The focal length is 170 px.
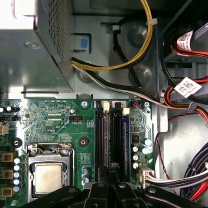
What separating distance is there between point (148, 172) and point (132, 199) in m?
0.097

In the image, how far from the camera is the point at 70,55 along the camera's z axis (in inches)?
6.93

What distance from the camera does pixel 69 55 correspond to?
0.167 m

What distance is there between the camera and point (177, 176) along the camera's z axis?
0.716 ft

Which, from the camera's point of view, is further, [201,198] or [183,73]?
[183,73]

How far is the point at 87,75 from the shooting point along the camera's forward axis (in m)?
0.210

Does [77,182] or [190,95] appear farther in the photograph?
[77,182]

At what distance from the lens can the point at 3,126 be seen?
7.01 inches

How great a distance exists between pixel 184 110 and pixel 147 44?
0.112 m

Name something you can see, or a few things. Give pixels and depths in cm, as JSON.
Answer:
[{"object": "processor socket", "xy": [48, 175], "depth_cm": 18.3}, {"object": "black slot rails", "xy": [118, 138], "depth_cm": 18.4}]

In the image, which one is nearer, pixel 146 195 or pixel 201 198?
pixel 146 195

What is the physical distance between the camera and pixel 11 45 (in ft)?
0.229

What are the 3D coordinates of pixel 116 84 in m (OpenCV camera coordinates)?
(0.014, -0.025, 0.214)

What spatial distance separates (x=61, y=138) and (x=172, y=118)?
0.139 metres

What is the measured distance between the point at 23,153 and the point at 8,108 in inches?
2.04

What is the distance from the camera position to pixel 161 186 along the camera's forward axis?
16.2 centimetres

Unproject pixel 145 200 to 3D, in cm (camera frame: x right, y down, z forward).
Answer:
(2.3, 5.3, 9.3)

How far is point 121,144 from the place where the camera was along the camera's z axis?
0.180 m
